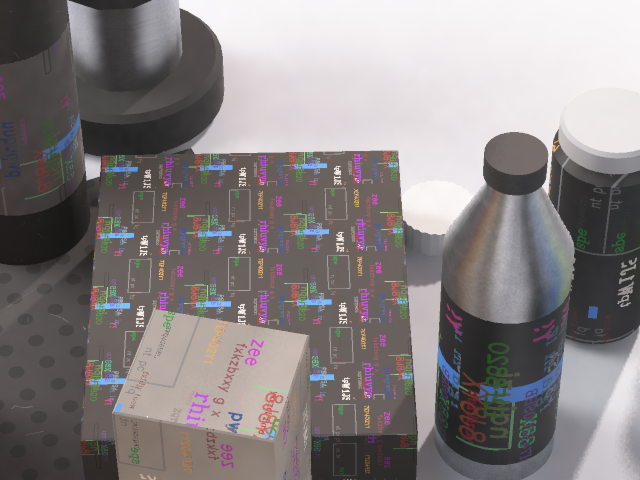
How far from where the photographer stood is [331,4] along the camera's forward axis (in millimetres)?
1421

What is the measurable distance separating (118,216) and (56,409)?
4.34 inches

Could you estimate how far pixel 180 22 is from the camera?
4.435 feet

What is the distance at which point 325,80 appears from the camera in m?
1.367

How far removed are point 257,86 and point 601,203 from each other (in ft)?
1.028

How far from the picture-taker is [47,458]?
1.147 m

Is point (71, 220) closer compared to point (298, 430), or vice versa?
point (298, 430)

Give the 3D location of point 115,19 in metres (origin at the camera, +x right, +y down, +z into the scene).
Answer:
(-0.119, -0.129, 1.267)

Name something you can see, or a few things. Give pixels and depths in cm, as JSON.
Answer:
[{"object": "box", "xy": [265, 272], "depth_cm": 115.5}, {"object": "bottle", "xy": [503, 319], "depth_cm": 104.7}]

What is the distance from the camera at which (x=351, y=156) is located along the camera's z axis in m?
1.220

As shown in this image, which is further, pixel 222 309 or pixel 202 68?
pixel 202 68

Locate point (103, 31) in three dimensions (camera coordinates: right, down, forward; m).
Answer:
(-0.127, -0.122, 1.273)

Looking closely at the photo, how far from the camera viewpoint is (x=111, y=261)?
1.161 meters

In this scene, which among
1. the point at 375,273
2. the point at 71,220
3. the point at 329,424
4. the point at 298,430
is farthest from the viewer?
the point at 71,220

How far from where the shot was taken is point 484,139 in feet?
4.351

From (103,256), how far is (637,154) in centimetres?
28.9

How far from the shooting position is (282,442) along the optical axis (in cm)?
92.4

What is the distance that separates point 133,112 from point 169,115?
0.022m
